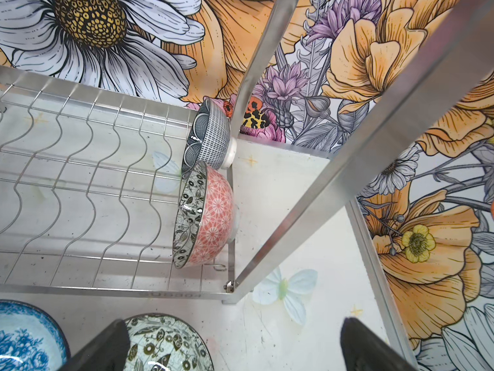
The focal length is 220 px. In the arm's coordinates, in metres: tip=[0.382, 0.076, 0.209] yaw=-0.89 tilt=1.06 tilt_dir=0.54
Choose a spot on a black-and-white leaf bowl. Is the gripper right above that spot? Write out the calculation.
Black-and-white leaf bowl: at (166, 354)
Going straight down, the gripper lands at: (199, 346)
Gap right in the image ≈ -0.028 m
Gap up in the image ≈ -0.004 m
Image right, in the arm's axes = (cos(yaw), sin(yaw)) = (cos(-0.89), sin(-0.89)) = (0.629, -0.777)
Image up, in the arm's axes = (-sin(yaw), cos(yaw)) = (0.777, 0.629)
Move = gap right × image right + gap up × image up = -0.028 × (0.629, -0.777) + (-0.004) × (0.777, 0.629) = (-0.021, 0.019) m
New position = tip + move = (0.382, 0.076) + (-0.021, 0.019) = (0.361, 0.095) m
Length of the move = √((-0.021)² + 0.019²) = 0.028 m
Lined up (within 0.02 m)? 0.028 ≥ 0.02, so no
